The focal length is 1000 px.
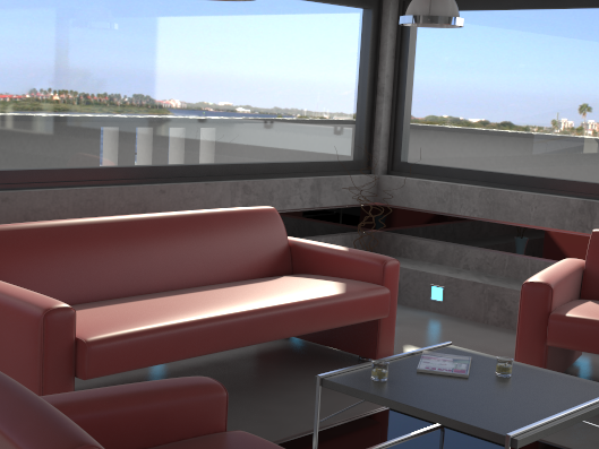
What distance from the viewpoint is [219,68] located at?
23.8ft

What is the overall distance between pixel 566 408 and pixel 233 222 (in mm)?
2680

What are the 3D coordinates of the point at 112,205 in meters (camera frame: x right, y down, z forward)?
(-1.22, -0.13, 6.51)

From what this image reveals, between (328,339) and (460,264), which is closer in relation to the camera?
(328,339)

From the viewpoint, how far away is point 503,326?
24.4ft

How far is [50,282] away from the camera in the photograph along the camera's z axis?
5167 mm

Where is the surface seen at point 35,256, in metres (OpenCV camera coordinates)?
(-1.37, 0.16, 5.13)

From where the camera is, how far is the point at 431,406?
13.4 ft

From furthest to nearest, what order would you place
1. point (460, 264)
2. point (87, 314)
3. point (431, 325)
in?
point (460, 264)
point (431, 325)
point (87, 314)

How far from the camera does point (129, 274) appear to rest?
5.55m

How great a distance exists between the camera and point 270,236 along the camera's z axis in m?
6.43

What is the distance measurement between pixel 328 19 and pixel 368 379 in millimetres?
4355

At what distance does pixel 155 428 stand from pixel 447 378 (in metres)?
1.71

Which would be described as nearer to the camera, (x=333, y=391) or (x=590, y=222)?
(x=333, y=391)

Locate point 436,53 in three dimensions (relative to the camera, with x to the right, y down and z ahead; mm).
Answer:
(1123, -1406, 8355)

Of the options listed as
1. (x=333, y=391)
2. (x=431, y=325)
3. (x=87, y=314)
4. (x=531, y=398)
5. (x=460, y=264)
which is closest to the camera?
(x=531, y=398)

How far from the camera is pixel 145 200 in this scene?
6715 mm

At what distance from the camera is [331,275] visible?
635cm

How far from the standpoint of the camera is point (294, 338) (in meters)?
6.73

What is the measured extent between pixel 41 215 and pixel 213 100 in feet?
5.66

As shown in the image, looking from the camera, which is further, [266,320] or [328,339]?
[328,339]

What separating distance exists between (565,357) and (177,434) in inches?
138

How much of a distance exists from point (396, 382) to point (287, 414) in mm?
972
